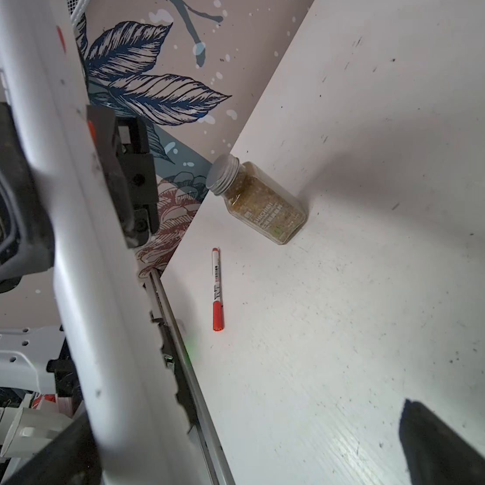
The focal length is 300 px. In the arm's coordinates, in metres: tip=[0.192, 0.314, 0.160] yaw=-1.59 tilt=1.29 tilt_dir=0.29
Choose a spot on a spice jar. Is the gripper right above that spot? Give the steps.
Spice jar: at (257, 202)
Where the gripper would land: (254, 416)
Error right in the image ≈ -0.077 m
Error up in the image ≈ 0.215 m
Image right, in the arm's axes = (cos(yaw), sin(yaw)) = (cos(-1.59), sin(-1.59)) = (-0.019, -1.000)
Image up, in the arm's axes = (-sin(yaw), cos(yaw)) = (1.000, -0.019)
Move = error right * image right + error up * image up = -0.077 * (-0.019, -1.000) + 0.215 * (1.000, -0.019) = (0.216, 0.073) m
Goal = tip + move = (0.192, 0.314) + (0.216, 0.073) = (0.408, 0.387) m
Length of the move = sqrt(0.216^2 + 0.073^2) = 0.228 m
Lined up (within 0.02 m)? 0.228 >= 0.02, so no
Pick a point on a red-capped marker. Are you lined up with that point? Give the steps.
Red-capped marker: at (216, 290)
Where the gripper would land: (254, 416)
Error right in the image ≈ -0.227 m
Error up in the image ≈ 0.208 m
Image right, in the arm's axes = (cos(yaw), sin(yaw)) = (cos(-1.59), sin(-1.59)) = (-0.019, -1.000)
Image up, in the arm's axes = (-sin(yaw), cos(yaw)) = (1.000, -0.019)
Move = error right * image right + error up * image up = -0.227 * (-0.019, -1.000) + 0.208 * (1.000, -0.019) = (0.212, 0.223) m
Goal = tip + move = (0.192, 0.314) + (0.212, 0.223) = (0.404, 0.537) m
Length of the move = sqrt(0.212^2 + 0.223^2) = 0.308 m
Lined up (within 0.02 m)? 0.308 >= 0.02, so no
